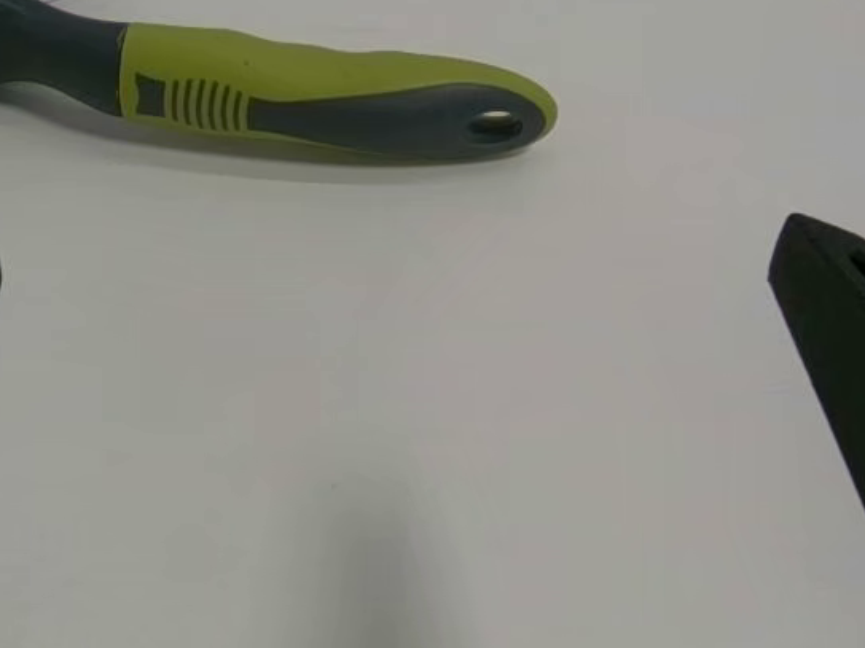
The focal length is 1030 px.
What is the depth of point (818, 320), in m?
0.111
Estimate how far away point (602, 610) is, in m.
0.192
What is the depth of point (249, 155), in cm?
28.6
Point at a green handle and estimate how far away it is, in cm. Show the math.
Position in the image: (394, 104)
Edge pixels: (122, 70), (552, 123)
Size in pixels = √((552 − 122)² + (123 − 70)²) = 433 px
Physical size ≈ 11.3 cm
Depth = focal length × physical size / size in pixels = 1030 × 11.3 / 433 = 26.9 cm
